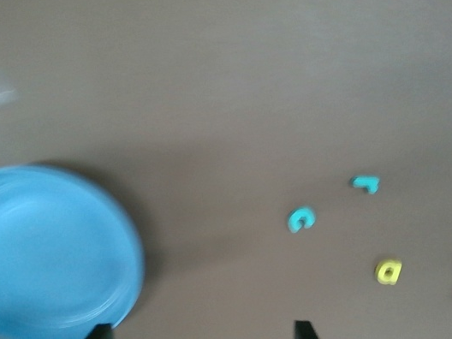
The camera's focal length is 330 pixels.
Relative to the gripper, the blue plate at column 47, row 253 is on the left.
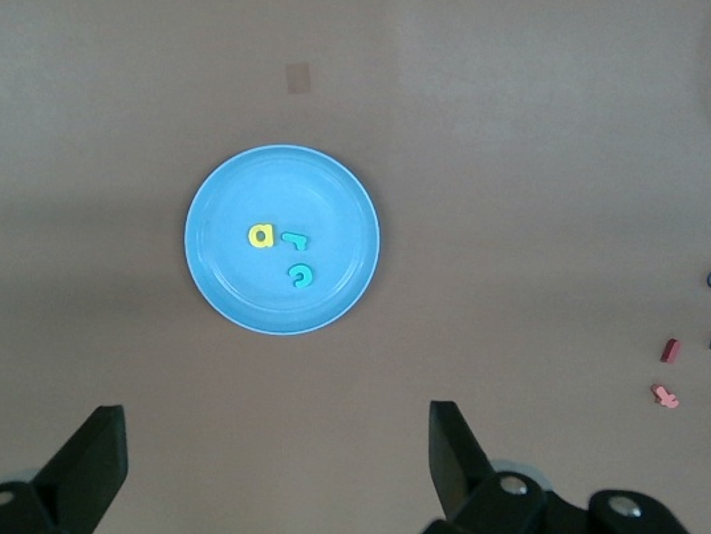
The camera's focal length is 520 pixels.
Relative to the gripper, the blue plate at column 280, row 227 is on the left.
